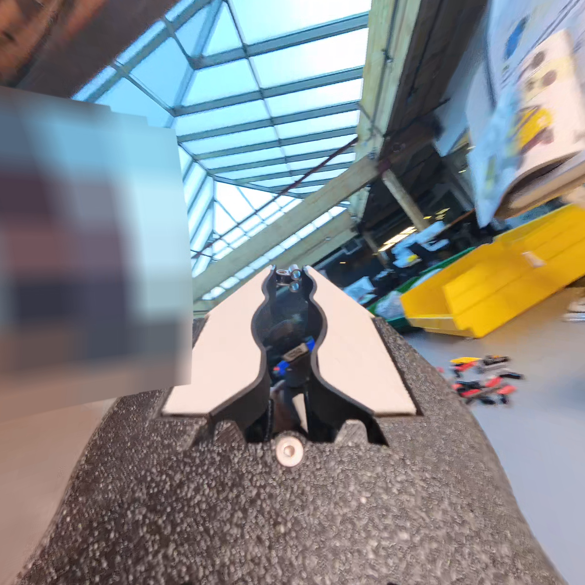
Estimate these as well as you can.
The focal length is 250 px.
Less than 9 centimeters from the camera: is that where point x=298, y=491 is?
yep

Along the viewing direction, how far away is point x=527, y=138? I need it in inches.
approx. 10.4 inches

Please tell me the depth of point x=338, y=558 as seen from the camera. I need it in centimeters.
approx. 3.9 centimeters

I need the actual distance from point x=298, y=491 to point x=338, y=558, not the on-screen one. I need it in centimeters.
approx. 1.1 centimeters

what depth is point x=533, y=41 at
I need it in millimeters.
approx. 280 millimeters

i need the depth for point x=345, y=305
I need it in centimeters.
approx. 10.1 centimeters

